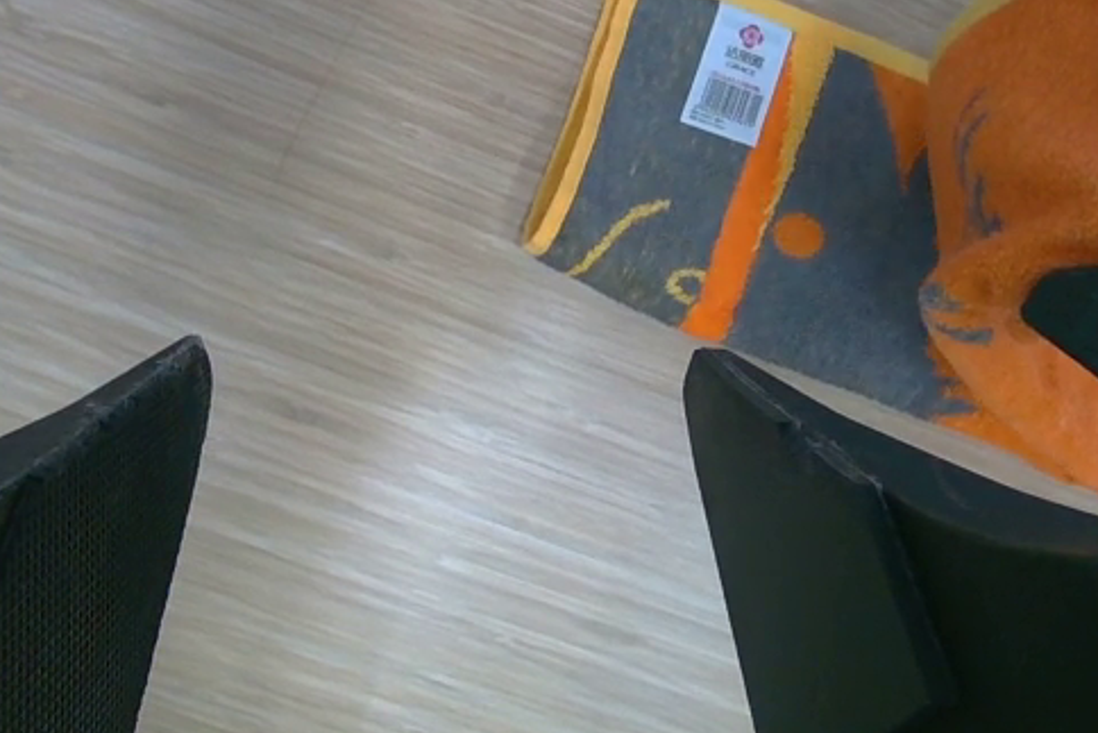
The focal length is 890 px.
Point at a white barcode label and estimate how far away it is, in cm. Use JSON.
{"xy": [742, 57], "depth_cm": 33.6}
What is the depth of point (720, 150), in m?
0.336
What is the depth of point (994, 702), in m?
0.067
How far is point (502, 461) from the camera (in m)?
0.340
